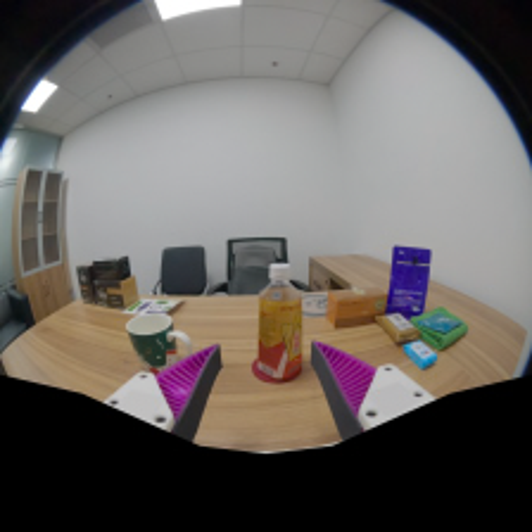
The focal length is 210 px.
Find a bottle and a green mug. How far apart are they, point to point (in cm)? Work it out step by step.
Bottle: pixel (279, 302), depth ≈ 27.4 cm
Green mug: pixel (153, 336), depth ≈ 27.0 cm
Gap across the image ≈ 20.0 cm
Depth gap = 27.4 - 27.0 = 0.4 cm
Straight-line distance = √(gap across the image² + depth gap²) = √(20.0² + 0.4²) = 20.0 cm
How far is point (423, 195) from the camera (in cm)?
82.4
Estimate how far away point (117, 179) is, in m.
1.485
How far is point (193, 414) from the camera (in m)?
0.074
